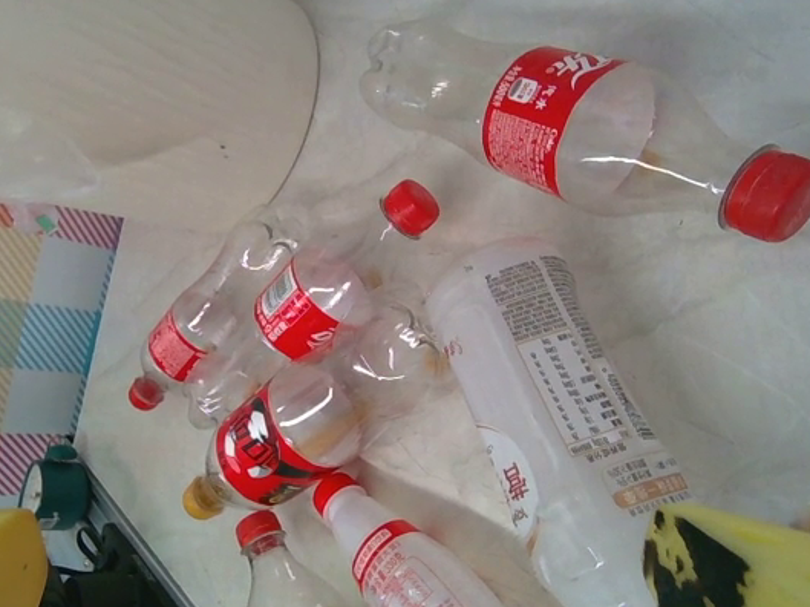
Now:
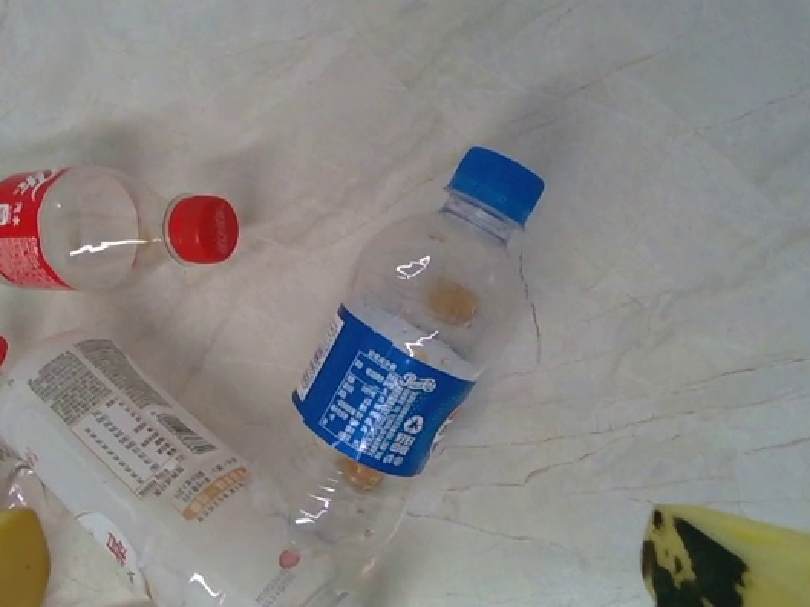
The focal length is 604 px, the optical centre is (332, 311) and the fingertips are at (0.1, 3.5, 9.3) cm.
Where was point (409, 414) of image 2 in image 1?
out of view
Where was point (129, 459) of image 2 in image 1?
[569, 407]
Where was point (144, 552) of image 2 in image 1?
[551, 506]
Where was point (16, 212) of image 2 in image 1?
[544, 94]
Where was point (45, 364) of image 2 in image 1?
[508, 265]
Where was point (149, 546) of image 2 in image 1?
[560, 504]
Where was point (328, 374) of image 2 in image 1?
out of view
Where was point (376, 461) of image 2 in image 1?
out of view
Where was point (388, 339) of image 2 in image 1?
out of view
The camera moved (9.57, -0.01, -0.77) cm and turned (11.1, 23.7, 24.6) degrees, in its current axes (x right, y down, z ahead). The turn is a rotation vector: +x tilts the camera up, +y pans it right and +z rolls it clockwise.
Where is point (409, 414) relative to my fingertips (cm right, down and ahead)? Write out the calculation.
Match in image 1: out of view, so can't triangulate
Estimated depth ~ 20.2 cm
Right of the camera = (x - centre x) * depth / focal length = (409 - 332) * 20.2 / 604 = 2.6 cm
Down from the camera = (y - centre y) * depth / focal length = (414 - 311) * 20.2 / 604 = 3.4 cm
Offset = (right, down, depth) - fingertips = (2.6, 3.4, 20.2) - (0.1, 3.5, 9.3) = (2.5, -0.1, 10.9) cm
Between the fingers? no
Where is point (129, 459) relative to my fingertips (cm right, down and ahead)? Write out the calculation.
Match in image 1: (569, 407)
Lens distortion: small
With the camera's turn undone = (569, 407) rotated by (-11.1, -23.7, -24.6) degrees = (360, 464)
Shift in x = 360 - 129 = 231 px
Pixels from centre = 360 - 332 = 28 px
Depth = (focal length * move right - pixels from centre * move ahead) / shift = (604 * 9.57 - 28 * (-0.77)) / 231 = (5780.28 - (-21.56)) / 231 = 5801.84 / 231 = 25.1 cm
Right of the camera = (x - centre x) * depth / focal length = (129 - 332) * 25.1 / 604 = -8.4 cm
Down from the camera = (y - centre y) * depth / focal length = (459 - 311) * 25.1 / 604 = 6.2 cm
Offset = (right, down, depth) - fingertips = (-8.4, 6.2, 25.1) - (0.1, 3.5, 9.3) = (-8.5, 2.7, 15.8) cm
Between the fingers? no
